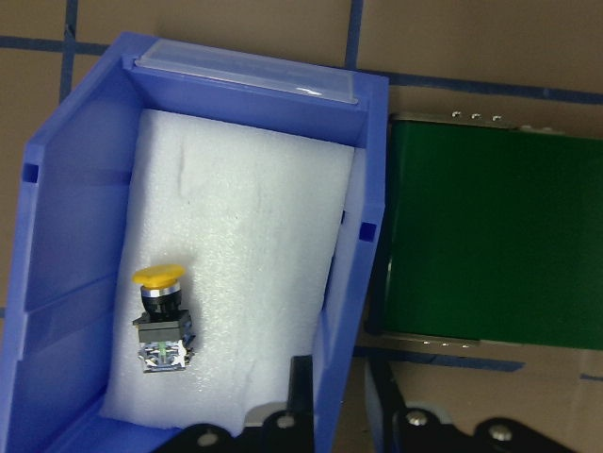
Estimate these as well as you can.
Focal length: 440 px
Pixel [196, 249] has a depth from the camera of 13.9 inches.
Of the two, pixel [354, 202] and pixel [89, 384], the farther is pixel [89, 384].
Seen from the camera, pixel [508, 307] lies at a depth of 12.2 inches.
